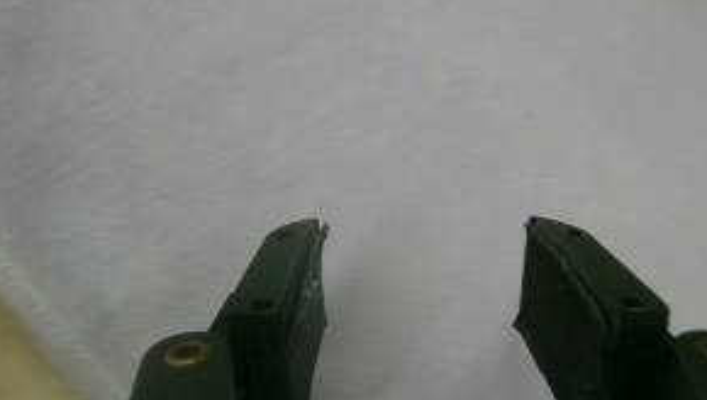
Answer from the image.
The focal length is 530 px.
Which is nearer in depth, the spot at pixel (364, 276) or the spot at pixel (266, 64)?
The spot at pixel (364, 276).
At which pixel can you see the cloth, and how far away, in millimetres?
(440, 118), 195mm
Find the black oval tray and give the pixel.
No black oval tray visible.
